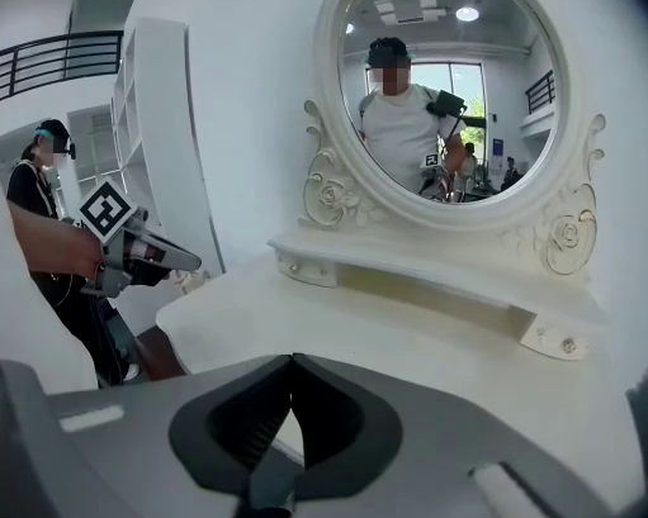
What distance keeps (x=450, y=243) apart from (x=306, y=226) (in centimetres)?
37.1

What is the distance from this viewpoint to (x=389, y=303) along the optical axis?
0.411m

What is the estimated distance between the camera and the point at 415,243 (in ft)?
1.382

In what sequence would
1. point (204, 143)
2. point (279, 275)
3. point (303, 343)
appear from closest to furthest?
point (303, 343)
point (279, 275)
point (204, 143)

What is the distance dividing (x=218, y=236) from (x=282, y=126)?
2.323ft

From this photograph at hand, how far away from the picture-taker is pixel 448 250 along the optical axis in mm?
387

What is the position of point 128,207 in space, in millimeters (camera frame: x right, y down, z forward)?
(-241, -70, 164)

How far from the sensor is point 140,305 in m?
0.666

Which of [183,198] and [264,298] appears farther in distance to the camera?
[183,198]

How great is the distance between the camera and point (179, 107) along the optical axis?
619mm

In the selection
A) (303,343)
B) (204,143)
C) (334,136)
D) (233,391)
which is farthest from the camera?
(204,143)

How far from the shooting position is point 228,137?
0.632 m

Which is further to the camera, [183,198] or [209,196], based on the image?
[209,196]

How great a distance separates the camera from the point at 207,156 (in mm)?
757

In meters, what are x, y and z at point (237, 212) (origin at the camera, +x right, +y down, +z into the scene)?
(-0.374, -0.211, 0.777)

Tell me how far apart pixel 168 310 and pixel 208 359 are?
20.9 cm

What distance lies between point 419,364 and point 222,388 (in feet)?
1.013

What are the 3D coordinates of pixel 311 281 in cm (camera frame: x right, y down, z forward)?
(-3.1, 5.7, 47.2)

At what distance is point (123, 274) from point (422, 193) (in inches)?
21.63

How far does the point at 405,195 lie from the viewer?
39.1 centimetres

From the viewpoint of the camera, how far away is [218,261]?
1.020 m

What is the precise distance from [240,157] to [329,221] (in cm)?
45.6
